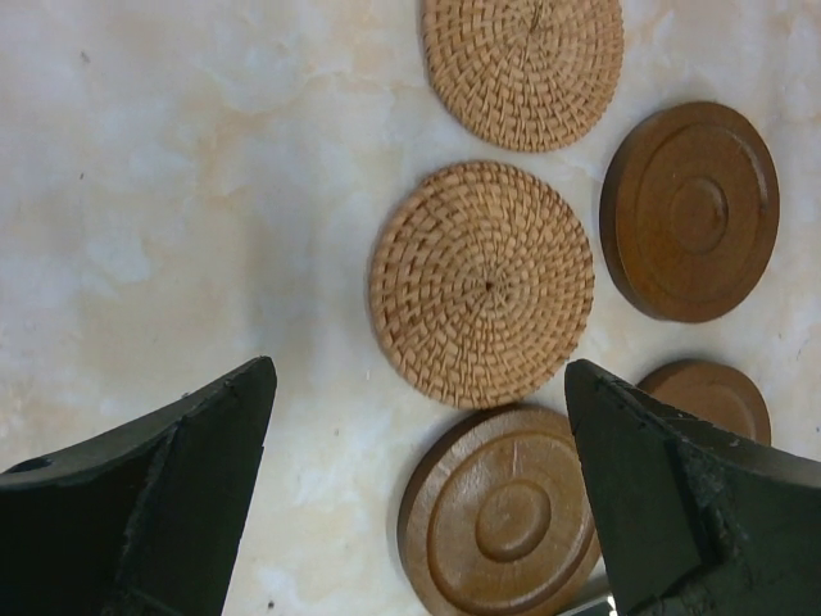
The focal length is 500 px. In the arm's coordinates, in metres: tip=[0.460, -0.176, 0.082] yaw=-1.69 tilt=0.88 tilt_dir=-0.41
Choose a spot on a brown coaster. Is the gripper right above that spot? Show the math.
Brown coaster: at (690, 185)
Spot straight below the gripper: (372, 349)
Offset right in the image ≈ 0.161 m
Offset up in the image ≈ 0.076 m
Image right, in the arm's axes = (cos(yaw), sin(yaw)) = (cos(-1.69), sin(-1.69)) = (-0.119, -0.993)
Image up, in the arm's axes = (-sin(yaw), cos(yaw)) = (0.993, -0.119)
Move = offset right × image right + offset up × image up = 0.161 × (-0.119, -0.993) + 0.076 × (0.993, -0.119) = (0.056, -0.169) m
New position = tip + move = (0.460, -0.176) + (0.056, -0.169) = (0.516, -0.345) m
Length of the move = √(0.056² + (-0.169)²) = 0.178 m
Lined up (within 0.02 m)? 0.178 ≥ 0.02, so no
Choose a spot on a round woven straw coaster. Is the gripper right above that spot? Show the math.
Round woven straw coaster: at (482, 266)
Spot straight below the gripper: (372, 349)
Offset right in the image ≈ 0.047 m
Offset up in the image ≈ 0.035 m
Image right, in the arm's axes = (cos(yaw), sin(yaw)) = (cos(-1.69), sin(-1.69)) = (-0.119, -0.993)
Image up, in the arm's axes = (-sin(yaw), cos(yaw)) = (0.993, -0.119)
Move = offset right × image right + offset up × image up = 0.047 × (-0.119, -0.993) + 0.035 × (0.993, -0.119) = (0.029, -0.051) m
New position = tip + move = (0.460, -0.176) + (0.029, -0.051) = (0.489, -0.227) m
Length of the move = √(0.029² + (-0.051)²) = 0.059 m
Lined up (within 0.02 m)? 0.059 ≥ 0.02, so no
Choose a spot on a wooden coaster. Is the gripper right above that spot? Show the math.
Wooden coaster: at (713, 392)
Spot straight below the gripper: (372, 349)
Offset right in the image ≈ 0.182 m
Offset up in the image ≈ -0.030 m
Image right, in the arm's axes = (cos(yaw), sin(yaw)) = (cos(-1.69), sin(-1.69)) = (-0.119, -0.993)
Image up, in the arm's axes = (-sin(yaw), cos(yaw)) = (0.993, -0.119)
Move = offset right × image right + offset up × image up = 0.182 × (-0.119, -0.993) + (-0.030) × (0.993, -0.119) = (-0.051, -0.177) m
New position = tip + move = (0.460, -0.176) + (-0.051, -0.177) = (0.409, -0.353) m
Length of the move = √((-0.051)² + (-0.177)²) = 0.184 m
Lined up (within 0.02 m)? 0.184 ≥ 0.02, so no
